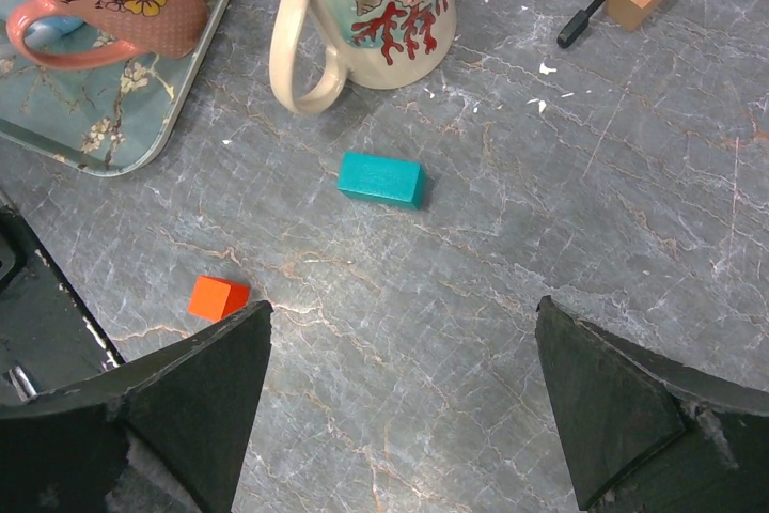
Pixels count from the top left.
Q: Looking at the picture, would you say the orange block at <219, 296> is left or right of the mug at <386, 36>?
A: left
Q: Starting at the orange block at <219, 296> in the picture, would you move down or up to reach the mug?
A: up
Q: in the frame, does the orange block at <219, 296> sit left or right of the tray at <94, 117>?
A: right
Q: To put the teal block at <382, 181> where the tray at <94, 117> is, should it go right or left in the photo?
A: left
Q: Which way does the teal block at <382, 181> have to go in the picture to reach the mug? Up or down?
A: up
